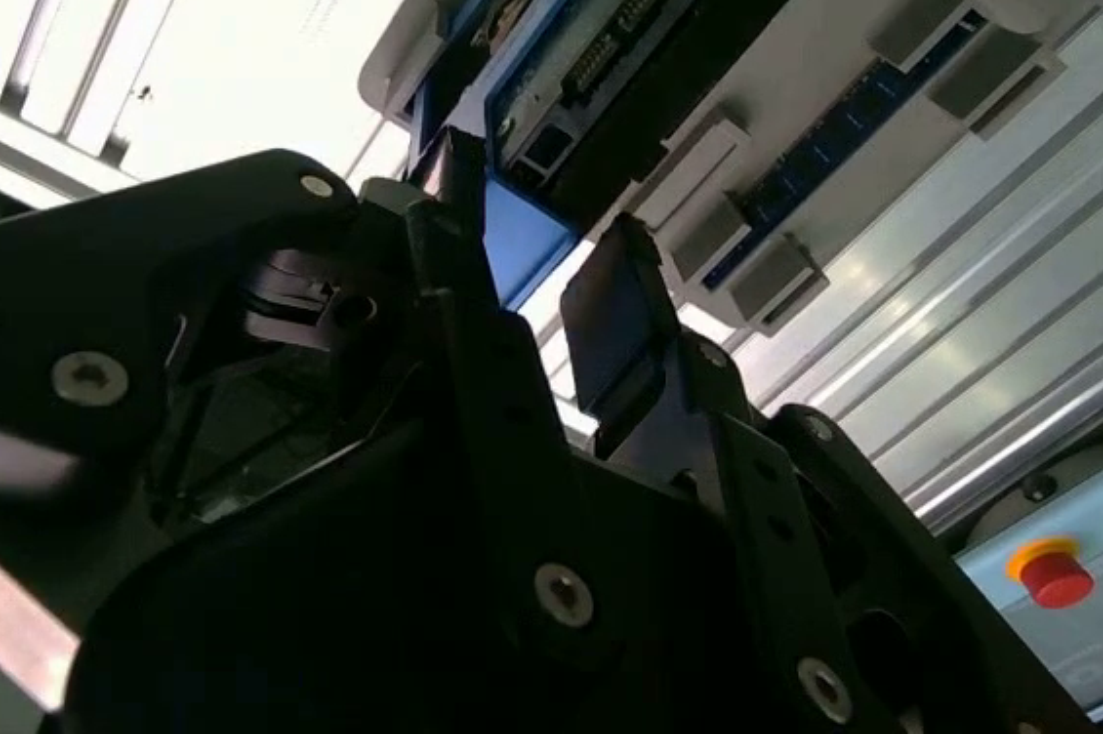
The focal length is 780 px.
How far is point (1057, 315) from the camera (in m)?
0.365
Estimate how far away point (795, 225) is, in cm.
32.5
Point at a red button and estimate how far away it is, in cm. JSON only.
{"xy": [1057, 578], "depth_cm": 38.2}
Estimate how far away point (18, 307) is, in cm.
7.1
